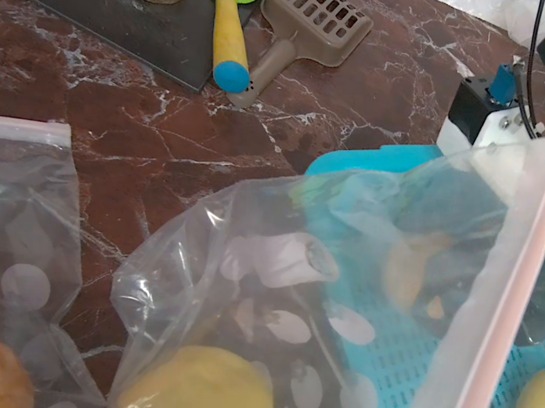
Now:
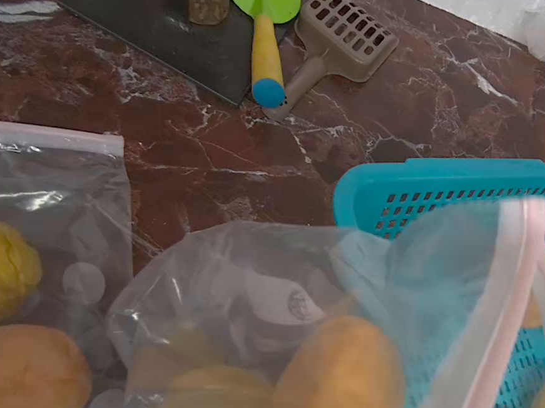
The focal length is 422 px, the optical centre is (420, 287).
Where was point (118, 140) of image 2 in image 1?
[64, 129]
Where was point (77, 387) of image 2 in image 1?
[15, 403]
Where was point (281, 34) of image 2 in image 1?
[246, 15]
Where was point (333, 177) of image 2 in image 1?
[305, 165]
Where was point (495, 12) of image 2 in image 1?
out of view
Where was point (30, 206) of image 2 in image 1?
out of view
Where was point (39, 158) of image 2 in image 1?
out of view
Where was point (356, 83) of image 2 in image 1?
[329, 67]
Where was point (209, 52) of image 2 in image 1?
[167, 34]
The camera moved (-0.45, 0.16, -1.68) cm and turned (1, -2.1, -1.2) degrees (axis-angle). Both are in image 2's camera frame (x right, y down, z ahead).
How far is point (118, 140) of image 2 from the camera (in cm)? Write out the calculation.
In image 1: (64, 129)
Lens distortion: small, but non-square pixels can throw off triangulation
Estimated depth ≈ 30.8 cm
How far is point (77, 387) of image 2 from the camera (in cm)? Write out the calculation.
In image 1: (15, 403)
Lens distortion: small, but non-square pixels can throw off triangulation
Estimated depth ≈ 22.2 cm
